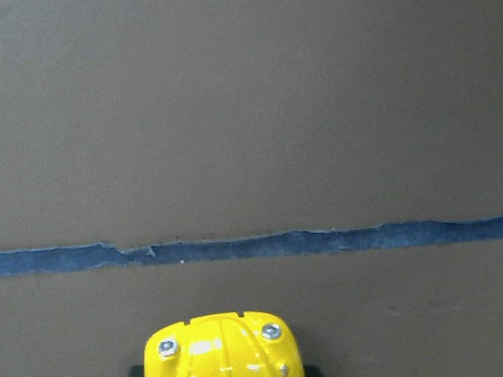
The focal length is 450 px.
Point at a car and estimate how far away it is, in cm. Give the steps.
Position in the image: (250, 344)
Edge pixels: (146, 344), (296, 344)
Span in the image = 296 - 146 = 150 px
True span ≈ 4.6 cm
Distance from the camera = focal length × true span / span in the image = 450 × 4.6 / 150 = 13.8 cm
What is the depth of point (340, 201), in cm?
18.1
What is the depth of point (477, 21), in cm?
20.8
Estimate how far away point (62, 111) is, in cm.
18.0
